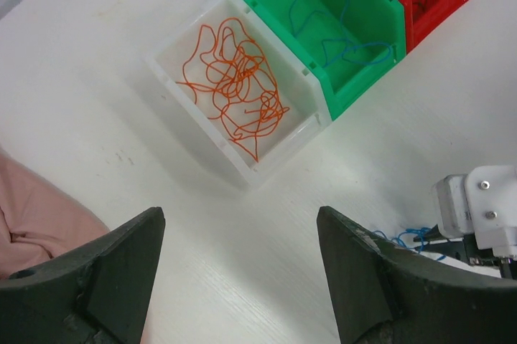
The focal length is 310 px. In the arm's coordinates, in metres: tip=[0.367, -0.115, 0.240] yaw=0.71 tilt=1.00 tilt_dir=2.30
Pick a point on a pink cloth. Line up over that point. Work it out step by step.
Pink cloth: pixel (9, 223)
Going straight down, the gripper lands at: (247, 210)
Offset right in the image: about -0.263 m
Offset up in the image: about -0.014 m
Image right, in the arm's axes = (cos(yaw), sin(yaw)) = (cos(0.71), sin(0.71)) = (0.758, 0.652)
Image up, in the arm's axes = (-sin(yaw), cos(yaw)) = (-0.652, 0.758)
Move = offset right * image right + offset up * image up = -0.263 * (0.758, 0.652) + (-0.014) * (-0.652, 0.758) = (-0.190, -0.182) m
Target = tip + move = (0.367, -0.115) + (-0.190, -0.182) = (0.177, -0.297) m
Length of the move = sqrt((-0.190)^2 + (-0.182)^2) = 0.263 m
Lined up before moving (within 0.02 m)? 0.263 >= 0.02, so no
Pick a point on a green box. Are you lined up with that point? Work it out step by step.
Green box: pixel (373, 17)
Going straight down, the gripper lands at: (247, 210)
Offset right in the image: about 0.144 m
Offset up in the image: about 0.217 m
Image right, in the arm's axes = (cos(yaw), sin(yaw)) = (cos(0.71), sin(0.71)) = (0.758, 0.652)
Image up, in the arm's axes = (-sin(yaw), cos(yaw)) = (-0.652, 0.758)
Move = offset right * image right + offset up * image up = 0.144 * (0.758, 0.652) + 0.217 * (-0.652, 0.758) = (-0.032, 0.258) m
Target = tip + move = (0.367, -0.115) + (-0.032, 0.258) = (0.335, 0.143) m
Length of the move = sqrt((-0.032)^2 + 0.258^2) = 0.260 m
Lined up (within 0.02 m)? 0.260 >= 0.02, so no
